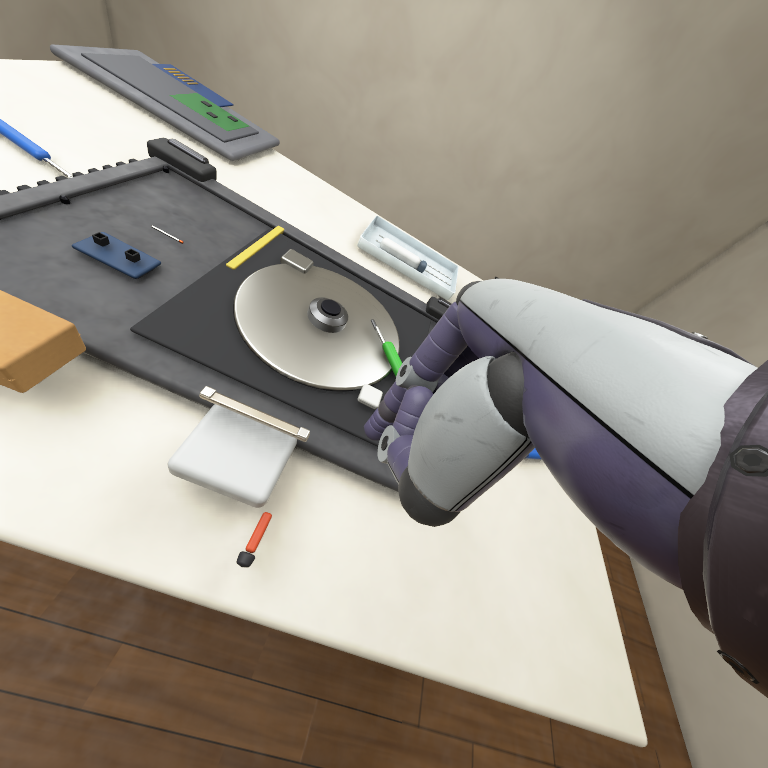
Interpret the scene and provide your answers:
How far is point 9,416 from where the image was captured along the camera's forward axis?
34.9 centimetres

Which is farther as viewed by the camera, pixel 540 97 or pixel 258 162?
pixel 540 97

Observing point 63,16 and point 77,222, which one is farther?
point 63,16

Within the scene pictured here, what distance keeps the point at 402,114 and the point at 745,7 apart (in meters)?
1.69

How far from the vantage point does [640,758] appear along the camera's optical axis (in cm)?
114.5

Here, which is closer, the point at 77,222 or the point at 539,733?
the point at 77,222

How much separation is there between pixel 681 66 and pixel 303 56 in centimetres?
214.9

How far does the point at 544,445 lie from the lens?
2.54 inches

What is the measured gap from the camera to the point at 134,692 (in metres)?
0.72

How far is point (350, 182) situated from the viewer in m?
2.30

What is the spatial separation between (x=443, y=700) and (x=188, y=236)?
60.24 inches

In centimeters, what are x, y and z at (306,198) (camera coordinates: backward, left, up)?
(-94.2, 24.9, 59.6)

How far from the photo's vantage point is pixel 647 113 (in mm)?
1699

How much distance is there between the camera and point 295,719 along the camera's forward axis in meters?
0.81

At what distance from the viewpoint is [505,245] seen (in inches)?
93.11

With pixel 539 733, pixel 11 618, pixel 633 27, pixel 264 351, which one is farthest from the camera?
pixel 633 27

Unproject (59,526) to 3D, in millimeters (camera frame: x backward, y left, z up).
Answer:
(-317, 351, -154)

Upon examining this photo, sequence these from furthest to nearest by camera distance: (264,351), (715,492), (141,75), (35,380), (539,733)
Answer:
(539,733)
(141,75)
(264,351)
(35,380)
(715,492)

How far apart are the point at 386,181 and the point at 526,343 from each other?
265.5 cm

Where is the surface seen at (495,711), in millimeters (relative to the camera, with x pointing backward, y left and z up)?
(-1026, -390, -1146)

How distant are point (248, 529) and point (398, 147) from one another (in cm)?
253.4

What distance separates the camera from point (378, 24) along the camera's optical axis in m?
1.70

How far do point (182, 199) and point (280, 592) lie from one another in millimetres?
786
